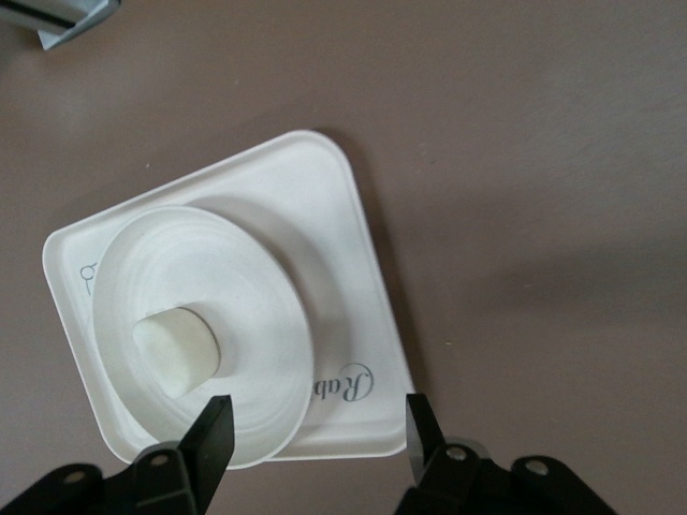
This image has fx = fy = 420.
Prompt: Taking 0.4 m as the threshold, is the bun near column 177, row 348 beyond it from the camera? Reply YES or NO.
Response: NO

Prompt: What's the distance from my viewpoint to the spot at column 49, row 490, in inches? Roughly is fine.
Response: 4 in

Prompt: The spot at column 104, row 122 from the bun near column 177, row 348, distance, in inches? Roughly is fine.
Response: 8 in

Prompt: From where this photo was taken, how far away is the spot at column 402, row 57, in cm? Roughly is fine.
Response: 24 cm

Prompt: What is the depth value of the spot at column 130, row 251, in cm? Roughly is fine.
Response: 33 cm

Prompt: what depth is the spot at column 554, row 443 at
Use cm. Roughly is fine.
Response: 25 cm

